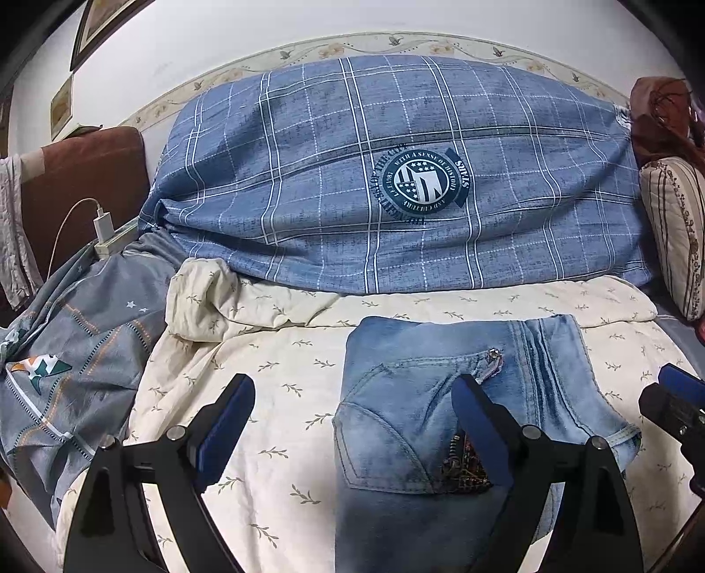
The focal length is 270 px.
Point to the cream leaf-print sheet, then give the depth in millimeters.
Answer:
[282,366], 297 millimeters

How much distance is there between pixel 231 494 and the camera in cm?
16.2

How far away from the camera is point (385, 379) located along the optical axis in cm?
19.0

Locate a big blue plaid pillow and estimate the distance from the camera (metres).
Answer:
[397,199], 0.367 metres

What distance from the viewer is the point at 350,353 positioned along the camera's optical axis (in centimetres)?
23.3

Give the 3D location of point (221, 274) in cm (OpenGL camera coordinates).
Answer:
(-18.2, 4.1, -34.9)

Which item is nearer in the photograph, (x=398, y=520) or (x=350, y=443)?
(x=398, y=520)

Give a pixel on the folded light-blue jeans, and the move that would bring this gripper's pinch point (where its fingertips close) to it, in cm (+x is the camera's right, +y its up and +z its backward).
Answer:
(396, 396), offset (3.1, -2.8, -4.4)

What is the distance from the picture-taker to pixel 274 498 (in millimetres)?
165

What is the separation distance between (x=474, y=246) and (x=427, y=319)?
14.9 cm

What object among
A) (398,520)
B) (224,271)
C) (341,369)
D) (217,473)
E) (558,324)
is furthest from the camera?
(224,271)

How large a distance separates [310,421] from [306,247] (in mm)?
260

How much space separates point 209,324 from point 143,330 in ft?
0.306

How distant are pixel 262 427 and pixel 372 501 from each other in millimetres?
141

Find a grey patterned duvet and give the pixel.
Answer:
(66,353)

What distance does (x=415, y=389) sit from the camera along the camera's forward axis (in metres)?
0.177

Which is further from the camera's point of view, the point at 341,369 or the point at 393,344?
the point at 341,369

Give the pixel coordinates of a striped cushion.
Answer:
(674, 229)

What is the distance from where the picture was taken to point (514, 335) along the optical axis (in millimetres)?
200

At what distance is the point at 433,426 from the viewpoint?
0.486ft

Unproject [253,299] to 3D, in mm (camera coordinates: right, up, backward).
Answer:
(-147, 6, -387)

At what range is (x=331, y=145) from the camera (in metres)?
0.385
